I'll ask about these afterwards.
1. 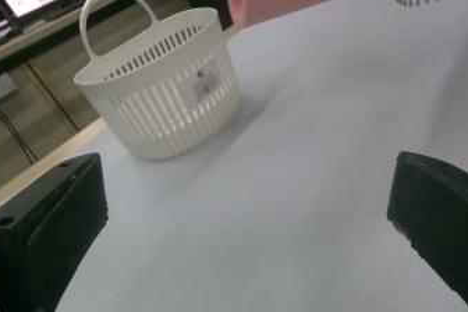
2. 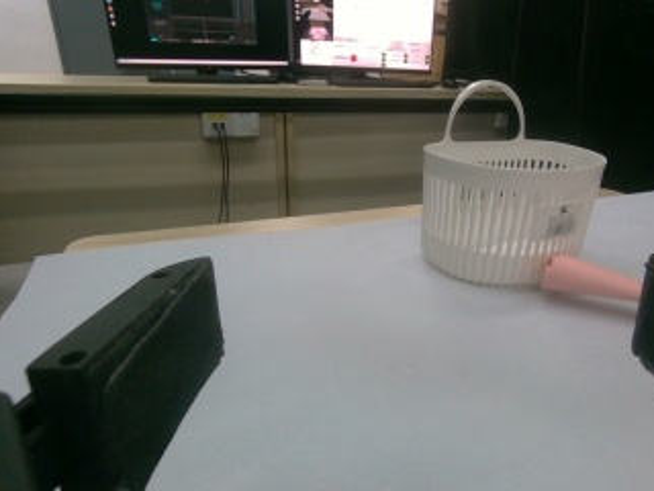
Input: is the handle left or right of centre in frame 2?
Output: Right.
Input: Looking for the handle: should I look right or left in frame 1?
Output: Left.
